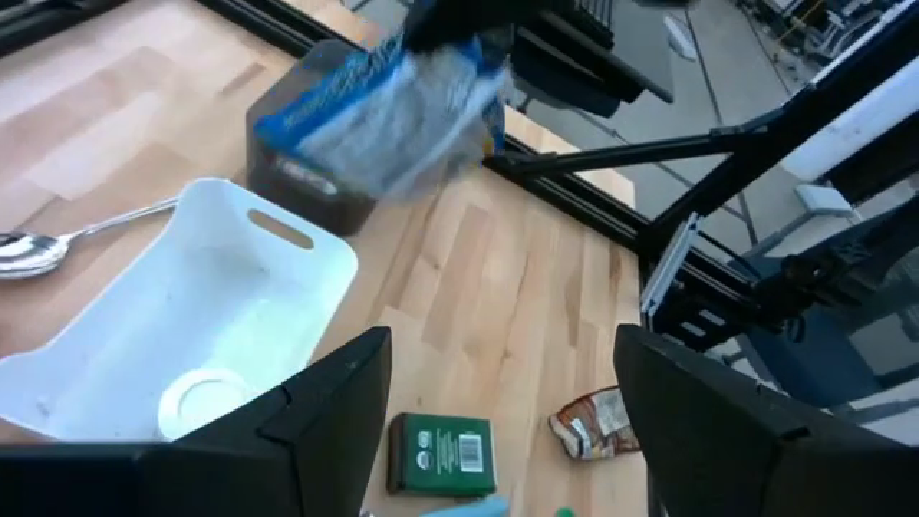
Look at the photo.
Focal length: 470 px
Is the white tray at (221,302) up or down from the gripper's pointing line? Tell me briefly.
Move the gripper down.

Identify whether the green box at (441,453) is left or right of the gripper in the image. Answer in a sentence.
The green box at (441,453) is positioned to the gripper's left.

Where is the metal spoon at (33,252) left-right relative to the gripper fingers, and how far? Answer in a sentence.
For the fingers to line up with the metal spoon at (33,252), the hand should shift 0.315 metres to the left.

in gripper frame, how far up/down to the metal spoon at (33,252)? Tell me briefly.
Move 0.049 metres down.

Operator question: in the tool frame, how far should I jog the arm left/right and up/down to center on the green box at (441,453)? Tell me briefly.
You'd move 0.028 metres to the left and 0.209 metres down.

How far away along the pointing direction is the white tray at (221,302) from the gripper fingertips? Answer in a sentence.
The fingertips would draw level with the white tray at (221,302) after a forward move of 0.247 metres.

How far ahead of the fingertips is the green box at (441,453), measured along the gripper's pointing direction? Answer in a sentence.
Along the gripper's pointing direction, the green box at (441,453) lies ahead of the fingertips by 0.195 metres.

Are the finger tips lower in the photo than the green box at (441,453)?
No.

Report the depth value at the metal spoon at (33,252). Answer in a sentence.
Relative to the camera, the metal spoon at (33,252) sits at a depth of 0.326 metres.

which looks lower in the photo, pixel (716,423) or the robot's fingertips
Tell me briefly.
In the photo, pixel (716,423) appears lower than the robot's fingertips.

